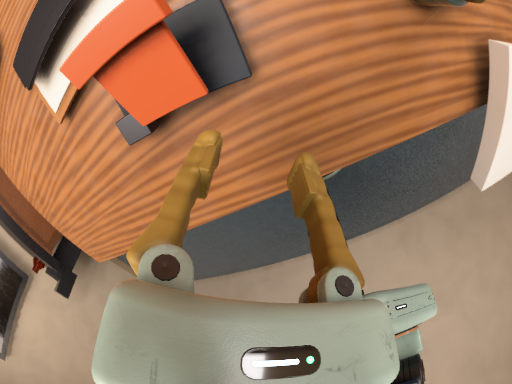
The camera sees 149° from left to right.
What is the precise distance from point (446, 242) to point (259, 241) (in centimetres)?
177.7

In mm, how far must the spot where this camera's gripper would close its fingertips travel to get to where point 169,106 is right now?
103

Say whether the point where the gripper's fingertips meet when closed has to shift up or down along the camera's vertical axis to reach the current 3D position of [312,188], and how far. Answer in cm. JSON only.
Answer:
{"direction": "down", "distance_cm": 2.0}

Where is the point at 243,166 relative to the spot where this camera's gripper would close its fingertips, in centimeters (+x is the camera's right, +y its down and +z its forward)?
(-1.7, -1.3, 12.9)

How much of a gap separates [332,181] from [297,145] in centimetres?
113.0

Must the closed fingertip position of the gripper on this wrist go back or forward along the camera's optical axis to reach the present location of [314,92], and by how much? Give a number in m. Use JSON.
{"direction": "forward", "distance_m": 0.060}

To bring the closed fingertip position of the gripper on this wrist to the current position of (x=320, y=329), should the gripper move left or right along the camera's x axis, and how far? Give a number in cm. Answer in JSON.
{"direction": "right", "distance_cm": 1.6}

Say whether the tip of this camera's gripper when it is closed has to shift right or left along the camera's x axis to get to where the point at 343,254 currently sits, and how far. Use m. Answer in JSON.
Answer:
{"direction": "right", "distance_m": 0.039}

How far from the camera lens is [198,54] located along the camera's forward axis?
6.02 inches

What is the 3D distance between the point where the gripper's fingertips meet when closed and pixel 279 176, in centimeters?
14.3

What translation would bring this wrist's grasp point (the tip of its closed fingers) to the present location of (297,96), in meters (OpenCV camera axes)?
(0.046, -0.085, 0.064)

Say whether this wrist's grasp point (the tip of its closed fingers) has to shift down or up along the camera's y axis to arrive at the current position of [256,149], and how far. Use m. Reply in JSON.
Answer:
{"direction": "up", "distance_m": 0.032}

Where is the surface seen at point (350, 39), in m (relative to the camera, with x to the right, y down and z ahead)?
(0.102, -0.164, 0.147)

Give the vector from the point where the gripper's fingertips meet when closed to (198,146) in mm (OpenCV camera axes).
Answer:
(-35, -5, -24)

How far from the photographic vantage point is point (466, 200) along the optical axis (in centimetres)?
114.1

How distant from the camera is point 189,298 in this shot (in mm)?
39

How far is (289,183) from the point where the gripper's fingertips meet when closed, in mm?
29

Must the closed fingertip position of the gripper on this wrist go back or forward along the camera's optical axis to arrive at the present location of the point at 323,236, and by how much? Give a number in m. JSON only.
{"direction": "back", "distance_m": 0.046}

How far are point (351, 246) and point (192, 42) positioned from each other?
1945 millimetres

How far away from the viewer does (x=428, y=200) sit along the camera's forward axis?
1.397 metres
